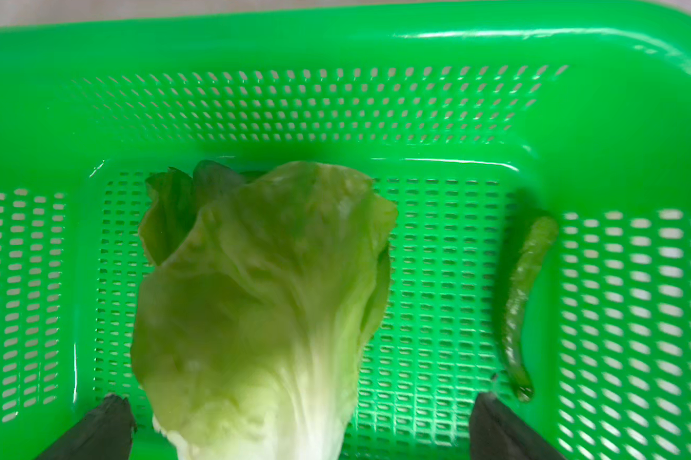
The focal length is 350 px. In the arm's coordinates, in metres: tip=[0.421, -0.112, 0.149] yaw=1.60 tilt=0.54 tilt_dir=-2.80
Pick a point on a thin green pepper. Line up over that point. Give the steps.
Thin green pepper: at (522, 299)
Going straight down, the gripper lands at: (308, 371)
Error right in the picture ≈ 0.109 m
Error up in the picture ≈ 0.013 m
Picture right, in the arm's axes = (cos(yaw), sin(yaw)) = (cos(1.60), sin(1.60)) = (-0.029, 1.000)
Picture up, in the arm's axes = (-sin(yaw), cos(yaw)) = (-1.000, -0.029)
Move = error right × picture right + error up × picture up = 0.109 × (-0.029, 1.000) + 0.013 × (-1.000, -0.029) = (-0.016, 0.109) m
New position = tip + move = (0.421, -0.112) + (-0.016, 0.109) = (0.405, -0.003) m
Length of the move = √((-0.016)² + 0.109²) = 0.110 m
Lined up before moving (within 0.02 m)? 0.110 ≥ 0.02, so no
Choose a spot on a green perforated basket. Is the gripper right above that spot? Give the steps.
Green perforated basket: at (330, 37)
Going straight down, the gripper lands at: (308, 371)
Error right in the picture ≈ 0.009 m
Error up in the picture ≈ 0.120 m
Picture right, in the arm's axes = (cos(yaw), sin(yaw)) = (cos(1.60), sin(1.60)) = (-0.029, 1.000)
Picture up, in the arm's axes = (-sin(yaw), cos(yaw)) = (-1.000, -0.029)
Move = error right × picture right + error up × picture up = 0.009 × (-0.029, 1.000) + 0.120 × (-1.000, -0.029) = (-0.120, 0.006) m
New position = tip + move = (0.421, -0.112) + (-0.120, 0.006) = (0.301, -0.106) m
Length of the move = √((-0.120)² + 0.006²) = 0.120 m
Lined up (within 0.02 m)? 0.120 ≥ 0.02, so no
